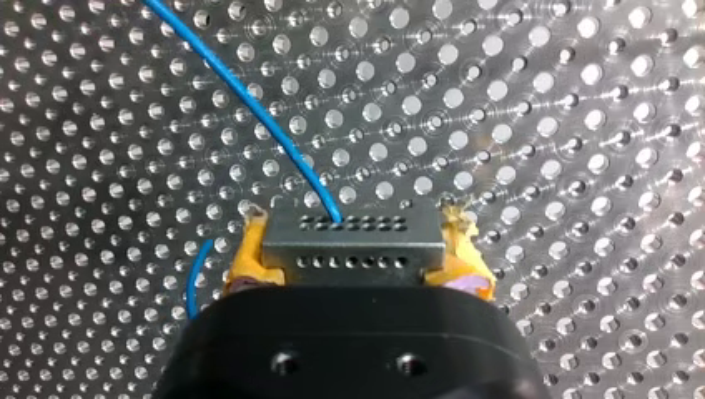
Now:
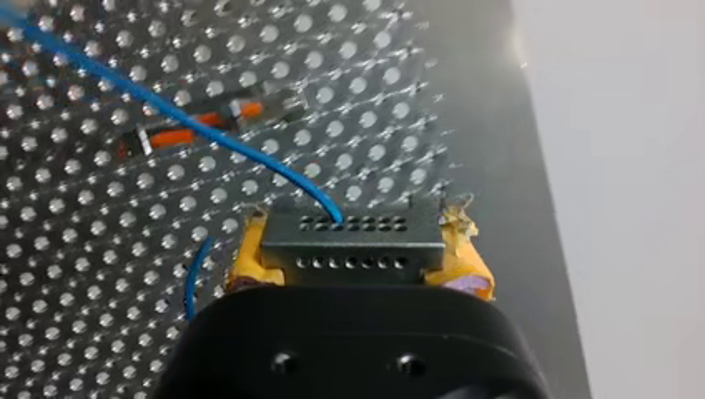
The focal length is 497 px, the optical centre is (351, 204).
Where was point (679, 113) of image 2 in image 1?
out of view
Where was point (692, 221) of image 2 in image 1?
out of view
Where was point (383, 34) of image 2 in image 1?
out of view
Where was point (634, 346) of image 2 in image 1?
out of view
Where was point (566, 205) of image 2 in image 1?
out of view
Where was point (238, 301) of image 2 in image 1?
on the gripper
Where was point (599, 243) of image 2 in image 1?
out of view
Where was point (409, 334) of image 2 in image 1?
on the gripper
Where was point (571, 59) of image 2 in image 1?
out of view
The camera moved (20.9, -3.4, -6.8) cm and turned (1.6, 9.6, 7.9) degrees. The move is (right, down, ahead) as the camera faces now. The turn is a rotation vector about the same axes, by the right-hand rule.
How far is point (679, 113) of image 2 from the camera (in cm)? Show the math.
In image 1: out of view, so can't triangulate
Depth by eye ≈ 28.7 cm
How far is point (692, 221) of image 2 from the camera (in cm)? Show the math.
In image 1: out of view, so can't triangulate
Depth by eye ≈ 30.3 cm
